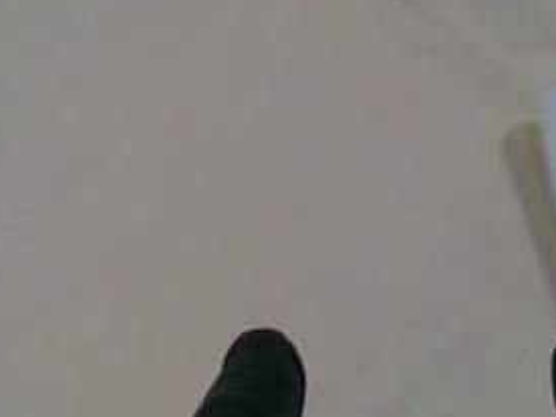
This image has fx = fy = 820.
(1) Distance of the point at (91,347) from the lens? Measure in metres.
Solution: 0.358 metres or so.
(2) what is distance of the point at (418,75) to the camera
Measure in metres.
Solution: Estimated at 0.419 metres.
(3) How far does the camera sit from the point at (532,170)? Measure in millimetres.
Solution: 380 millimetres from the camera.
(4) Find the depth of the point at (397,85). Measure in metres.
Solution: Looks like 0.418 metres.
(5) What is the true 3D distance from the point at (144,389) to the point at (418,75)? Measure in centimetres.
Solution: Just about 20.7 centimetres.
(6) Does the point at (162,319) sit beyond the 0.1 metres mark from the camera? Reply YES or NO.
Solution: YES
